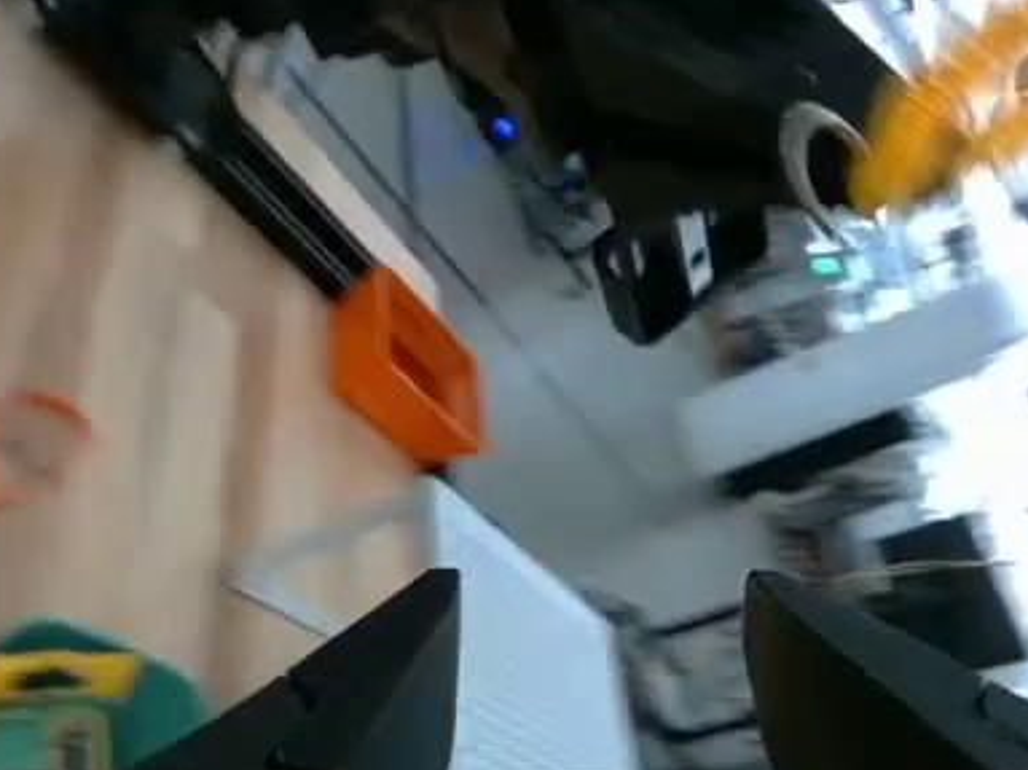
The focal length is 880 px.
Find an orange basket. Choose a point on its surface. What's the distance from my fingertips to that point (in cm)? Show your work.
Where the fingertips would meet: at (608, 607), depth ≈ 10.9 cm
Orange basket: at (387, 393), depth ≈ 66.9 cm
Ahead = object depth − fingertip depth = 66.9 − 10.9 = 56.0 cm
Right of the fingertips ≈ -11.4 cm
Down from the fingertips ≈ -6.8 cm
Straight-line distance = √(ahead² + right² + down²) = √(56.0² + (-11.4)² + (-6.8)²) = 57.6 cm
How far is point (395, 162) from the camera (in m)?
3.568
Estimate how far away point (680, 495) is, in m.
5.000
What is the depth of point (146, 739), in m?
0.349
